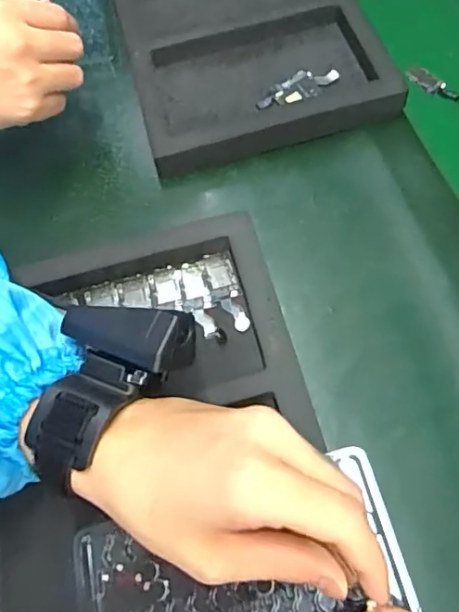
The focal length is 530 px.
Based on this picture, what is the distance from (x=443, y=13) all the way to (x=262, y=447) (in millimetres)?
519

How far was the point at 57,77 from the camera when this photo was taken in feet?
1.251

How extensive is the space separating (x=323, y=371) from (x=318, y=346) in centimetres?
1.9

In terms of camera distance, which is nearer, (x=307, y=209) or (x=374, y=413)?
(x=374, y=413)

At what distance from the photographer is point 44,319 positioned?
0.305 meters

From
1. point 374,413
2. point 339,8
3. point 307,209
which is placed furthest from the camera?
point 339,8

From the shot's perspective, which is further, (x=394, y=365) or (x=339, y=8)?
(x=339, y=8)

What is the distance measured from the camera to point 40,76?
372 mm

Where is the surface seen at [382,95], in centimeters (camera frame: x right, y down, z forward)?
(13.0, -17.9, 42.2)

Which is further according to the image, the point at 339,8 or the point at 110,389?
the point at 339,8

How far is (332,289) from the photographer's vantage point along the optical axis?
397 millimetres

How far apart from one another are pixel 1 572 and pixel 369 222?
13.16 inches

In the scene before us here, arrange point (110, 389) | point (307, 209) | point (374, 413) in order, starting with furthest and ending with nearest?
point (307, 209), point (374, 413), point (110, 389)

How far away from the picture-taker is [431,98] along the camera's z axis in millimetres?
466

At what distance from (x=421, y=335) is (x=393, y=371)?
33mm

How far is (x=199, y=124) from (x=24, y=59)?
141 mm

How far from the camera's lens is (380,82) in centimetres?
42.7

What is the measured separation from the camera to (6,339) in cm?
27.6

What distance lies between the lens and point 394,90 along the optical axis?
1.386ft

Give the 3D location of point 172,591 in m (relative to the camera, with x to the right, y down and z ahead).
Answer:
(-0.028, 0.148, 0.301)

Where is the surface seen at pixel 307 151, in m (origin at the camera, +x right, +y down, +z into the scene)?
(0.067, -0.133, 0.437)

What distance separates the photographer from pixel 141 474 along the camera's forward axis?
244mm

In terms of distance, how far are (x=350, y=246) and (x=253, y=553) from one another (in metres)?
0.239
